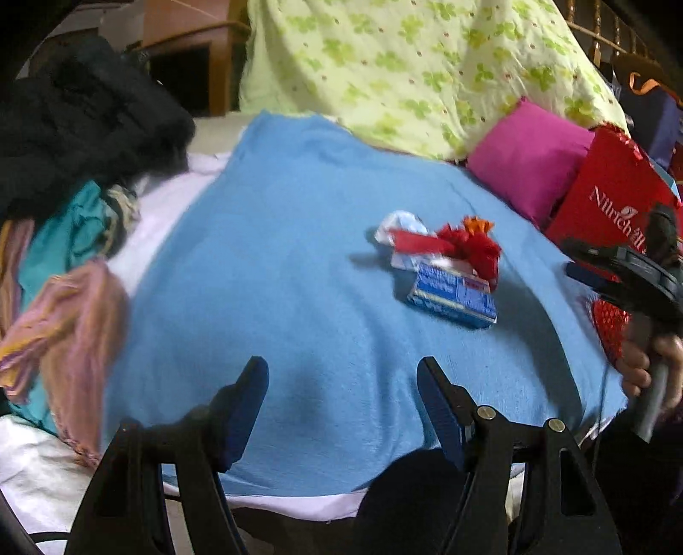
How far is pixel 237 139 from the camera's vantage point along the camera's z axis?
54.7cm

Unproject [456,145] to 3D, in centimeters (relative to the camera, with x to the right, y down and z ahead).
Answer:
(44.7, -56.8, 82.2)

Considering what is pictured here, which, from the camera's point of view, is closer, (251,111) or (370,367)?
(370,367)

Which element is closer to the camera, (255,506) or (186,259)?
(255,506)

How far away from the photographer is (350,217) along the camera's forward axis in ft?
1.274

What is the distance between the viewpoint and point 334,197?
42.8 centimetres

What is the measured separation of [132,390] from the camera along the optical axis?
17.8cm

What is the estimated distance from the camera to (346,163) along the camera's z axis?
1.833 feet

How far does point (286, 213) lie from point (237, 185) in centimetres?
14.6

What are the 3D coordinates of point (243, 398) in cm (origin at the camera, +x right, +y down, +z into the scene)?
(-3.4, 3.7, 8.3)

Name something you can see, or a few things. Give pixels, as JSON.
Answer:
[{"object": "red bag", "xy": [605, 192]}]

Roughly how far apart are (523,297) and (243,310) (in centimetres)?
36.2

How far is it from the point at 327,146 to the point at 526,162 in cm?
51.6

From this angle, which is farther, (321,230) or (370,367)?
(321,230)

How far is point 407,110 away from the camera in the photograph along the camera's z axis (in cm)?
78.7

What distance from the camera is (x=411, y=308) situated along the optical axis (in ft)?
0.896

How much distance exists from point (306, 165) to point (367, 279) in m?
0.363

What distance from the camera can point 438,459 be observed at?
0.625ft
